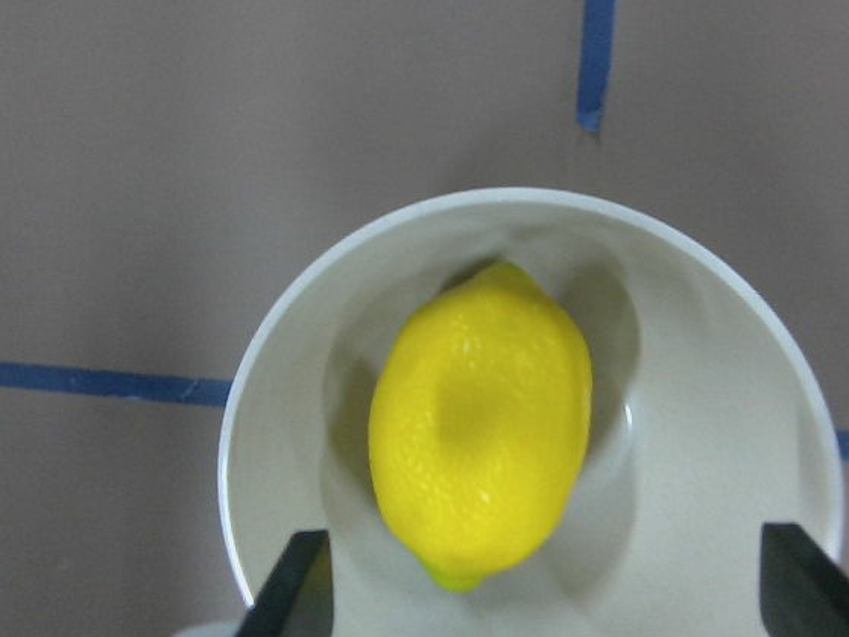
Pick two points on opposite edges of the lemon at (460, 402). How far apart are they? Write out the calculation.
Real size ≈ 7.3 cm
Opposite edges: (399, 334), (561, 514)
Apparent size = √((561 − 399)² + (514 − 334)²) = 242 px
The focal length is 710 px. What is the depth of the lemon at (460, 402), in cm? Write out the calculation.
Distance = focal length × real size ÷ apparent size = 710 × 7.3 ÷ 242 = 21.4 cm
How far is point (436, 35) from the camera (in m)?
0.260
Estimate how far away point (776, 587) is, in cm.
13.8
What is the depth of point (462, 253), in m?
0.232
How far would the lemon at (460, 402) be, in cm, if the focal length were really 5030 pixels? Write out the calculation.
Distance = focal length × real size ÷ apparent size = 5030 × 7.3 ÷ 242 = 151.7 cm
